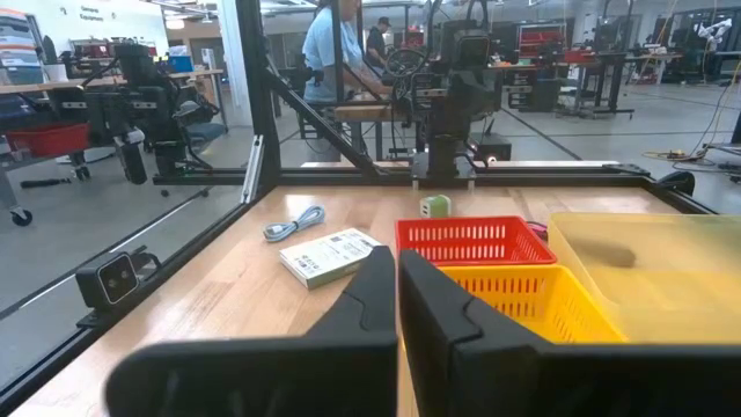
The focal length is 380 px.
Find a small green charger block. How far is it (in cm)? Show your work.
Position in the image: (435, 206)
Edge pixels: (420, 206), (450, 206)
Apparent size = 450 - 420 = 30 px
Physical size ≈ 4.7 cm
Depth = focal length · physical size / apparent size = 380 · 4.7 / 30 = 59.5 cm
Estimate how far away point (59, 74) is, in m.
2.902
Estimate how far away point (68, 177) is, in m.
3.486
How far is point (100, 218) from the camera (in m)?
2.606
